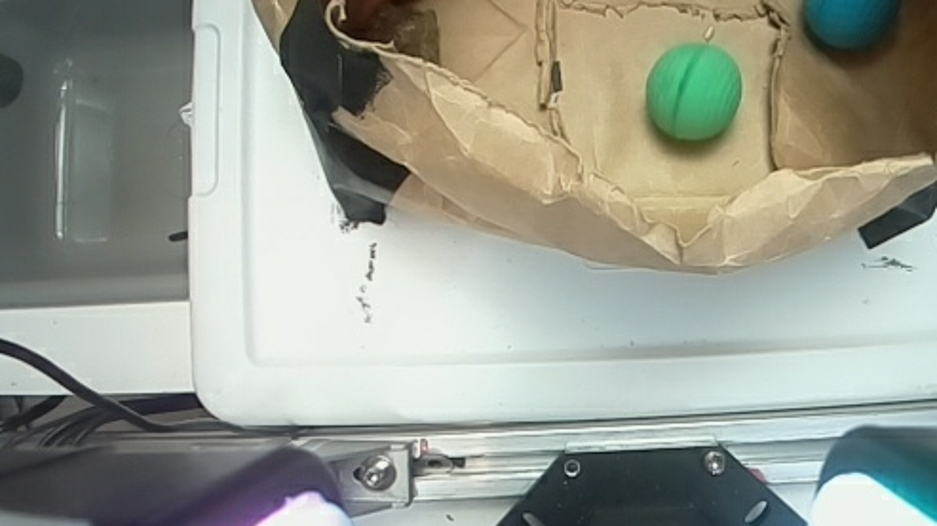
Moving sideways at a steady speed, the green ball would exit the picture slowest by heading which way, right or left?
Answer: Left
For the green ball to come early in a sideways sweep across the picture, which side should the sweep start on, left or right?
Answer: Right
